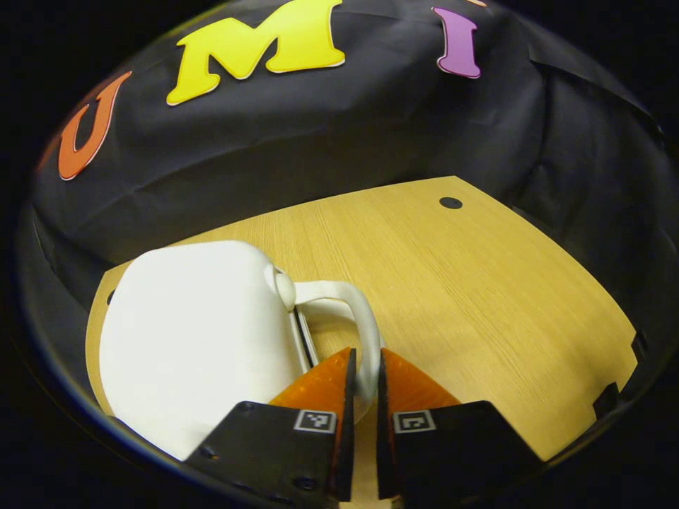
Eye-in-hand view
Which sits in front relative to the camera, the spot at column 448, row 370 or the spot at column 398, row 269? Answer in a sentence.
The spot at column 448, row 370 is in front.
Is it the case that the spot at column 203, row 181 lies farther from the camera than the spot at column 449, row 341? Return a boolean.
true
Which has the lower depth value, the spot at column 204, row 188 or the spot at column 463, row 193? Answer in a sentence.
The spot at column 204, row 188 is closer to the camera.
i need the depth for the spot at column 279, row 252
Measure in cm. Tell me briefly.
40.2 centimetres or so.
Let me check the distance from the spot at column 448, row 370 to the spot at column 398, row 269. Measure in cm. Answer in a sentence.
It's about 19.0 centimetres.
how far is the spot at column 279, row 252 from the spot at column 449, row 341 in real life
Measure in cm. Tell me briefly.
Just about 32.4 centimetres.
